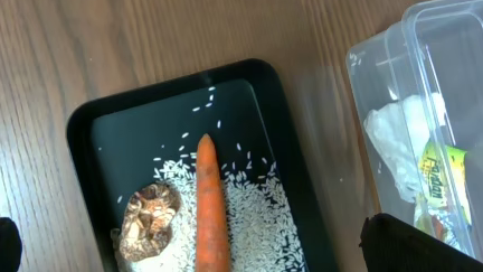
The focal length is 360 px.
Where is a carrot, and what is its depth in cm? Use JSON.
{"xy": [214, 241], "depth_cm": 30.6}
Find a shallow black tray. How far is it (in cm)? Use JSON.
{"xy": [126, 129], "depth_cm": 32.4}
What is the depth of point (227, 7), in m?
0.362
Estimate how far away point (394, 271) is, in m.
0.083
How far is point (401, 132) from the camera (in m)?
0.336
